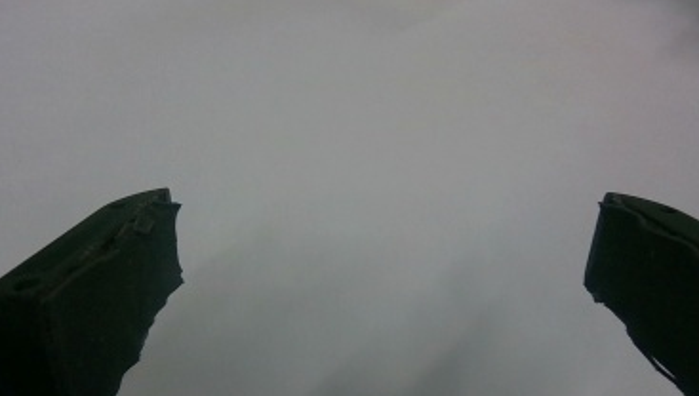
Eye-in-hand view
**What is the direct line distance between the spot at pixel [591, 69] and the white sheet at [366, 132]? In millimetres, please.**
171 mm

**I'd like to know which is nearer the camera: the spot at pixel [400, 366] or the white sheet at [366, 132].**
The spot at pixel [400, 366]

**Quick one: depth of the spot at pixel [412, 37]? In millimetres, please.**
286 mm

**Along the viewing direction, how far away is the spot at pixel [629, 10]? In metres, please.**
0.336 m

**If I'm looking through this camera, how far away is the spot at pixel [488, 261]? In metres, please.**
0.179 m

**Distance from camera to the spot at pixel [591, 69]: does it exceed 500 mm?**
No

